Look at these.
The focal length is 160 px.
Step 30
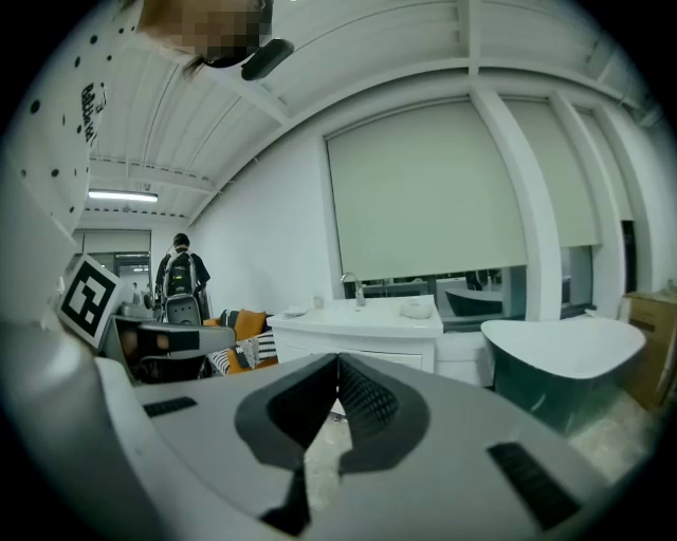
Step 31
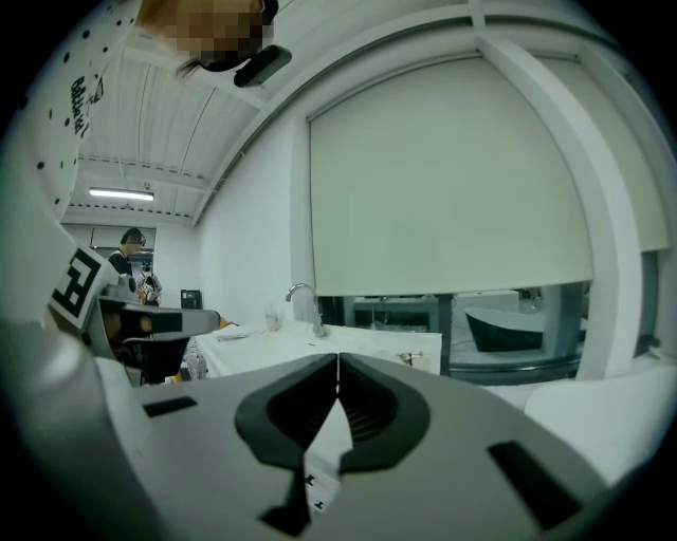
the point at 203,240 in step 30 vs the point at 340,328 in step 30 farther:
point at 203,240 in step 30
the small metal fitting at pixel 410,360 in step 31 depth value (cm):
41
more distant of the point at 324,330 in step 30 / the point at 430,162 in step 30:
point at 430,162 in step 30
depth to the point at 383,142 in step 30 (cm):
125
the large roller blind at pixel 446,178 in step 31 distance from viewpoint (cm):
65
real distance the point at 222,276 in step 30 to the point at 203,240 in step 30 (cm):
113
